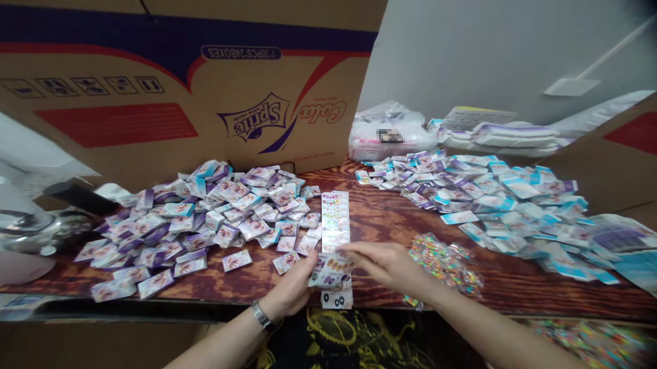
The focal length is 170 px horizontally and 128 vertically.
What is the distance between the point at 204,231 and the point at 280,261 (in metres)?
0.214

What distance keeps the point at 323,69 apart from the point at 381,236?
0.568 meters

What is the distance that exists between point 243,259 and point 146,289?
198mm

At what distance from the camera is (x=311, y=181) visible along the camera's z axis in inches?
24.93

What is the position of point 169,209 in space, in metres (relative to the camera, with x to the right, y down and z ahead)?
(-0.376, 0.078, 0.361)

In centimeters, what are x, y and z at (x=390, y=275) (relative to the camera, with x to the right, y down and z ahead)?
(7.9, 15.7, 22.2)

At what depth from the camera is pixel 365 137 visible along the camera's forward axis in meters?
0.681

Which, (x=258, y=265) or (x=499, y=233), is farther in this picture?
(x=499, y=233)

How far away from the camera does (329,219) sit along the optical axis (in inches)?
18.71

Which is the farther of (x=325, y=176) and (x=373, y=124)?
(x=373, y=124)

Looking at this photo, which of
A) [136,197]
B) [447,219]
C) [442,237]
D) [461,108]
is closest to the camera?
[136,197]

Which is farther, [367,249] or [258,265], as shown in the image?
[258,265]

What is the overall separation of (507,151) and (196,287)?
3.608 ft

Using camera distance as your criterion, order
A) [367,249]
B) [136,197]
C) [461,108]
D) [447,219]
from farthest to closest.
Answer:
[461,108] > [447,219] > [136,197] > [367,249]

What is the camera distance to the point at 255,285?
1.143ft

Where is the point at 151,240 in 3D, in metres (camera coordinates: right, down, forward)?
(-0.397, 0.168, 0.336)

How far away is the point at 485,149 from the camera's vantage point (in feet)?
2.213

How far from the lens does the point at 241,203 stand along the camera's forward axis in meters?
0.377

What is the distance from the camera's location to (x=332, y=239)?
0.427m

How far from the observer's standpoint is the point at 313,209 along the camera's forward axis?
1.771ft

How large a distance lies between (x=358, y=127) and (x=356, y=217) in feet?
1.660

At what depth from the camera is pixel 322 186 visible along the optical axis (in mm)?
624

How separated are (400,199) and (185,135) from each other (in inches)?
26.08
